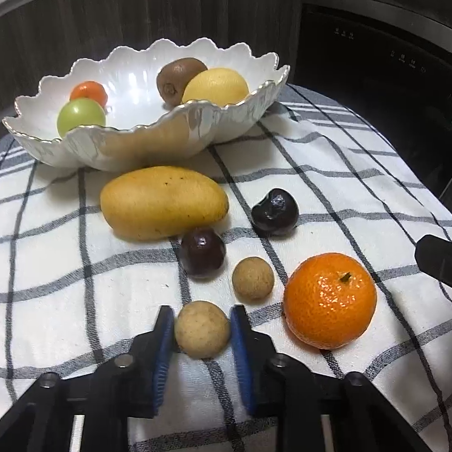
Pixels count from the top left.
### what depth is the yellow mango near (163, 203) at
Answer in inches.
Around 5.4 in.

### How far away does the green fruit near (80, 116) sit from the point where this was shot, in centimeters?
Close to 18.5 cm.

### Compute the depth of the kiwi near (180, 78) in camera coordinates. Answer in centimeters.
21.4 cm or so.

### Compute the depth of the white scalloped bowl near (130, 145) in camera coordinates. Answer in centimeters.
It's 14.2 cm away.

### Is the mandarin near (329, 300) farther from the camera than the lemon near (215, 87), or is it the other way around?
I'd go with the lemon.

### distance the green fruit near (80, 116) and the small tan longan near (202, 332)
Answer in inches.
The distance is about 7.9 in.

